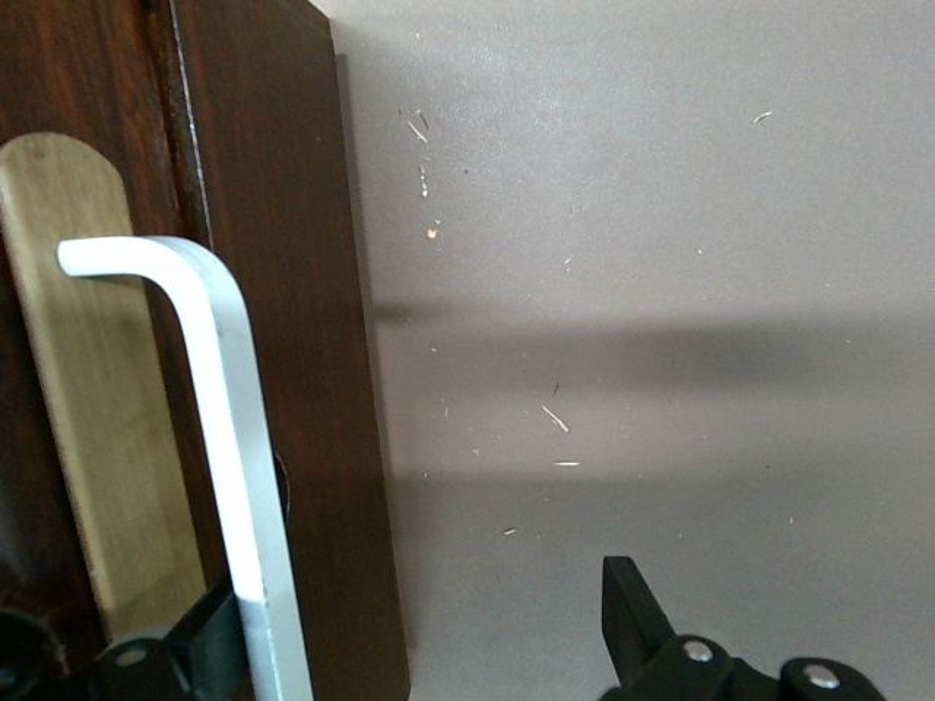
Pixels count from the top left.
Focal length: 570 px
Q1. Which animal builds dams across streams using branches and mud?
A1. The beaver.

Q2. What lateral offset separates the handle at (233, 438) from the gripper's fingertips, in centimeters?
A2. left 3.8

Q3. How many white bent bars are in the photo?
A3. There is one white bent bar.

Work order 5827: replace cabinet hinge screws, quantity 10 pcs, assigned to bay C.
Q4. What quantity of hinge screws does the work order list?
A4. The work order lists 10 pcs of hinge screws.

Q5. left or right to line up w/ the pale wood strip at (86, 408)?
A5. left

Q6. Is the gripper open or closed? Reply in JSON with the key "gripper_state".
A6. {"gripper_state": "open"}

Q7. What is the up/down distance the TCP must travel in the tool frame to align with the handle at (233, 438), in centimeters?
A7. up 5.0

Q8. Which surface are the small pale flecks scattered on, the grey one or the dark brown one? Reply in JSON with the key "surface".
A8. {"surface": "grey"}

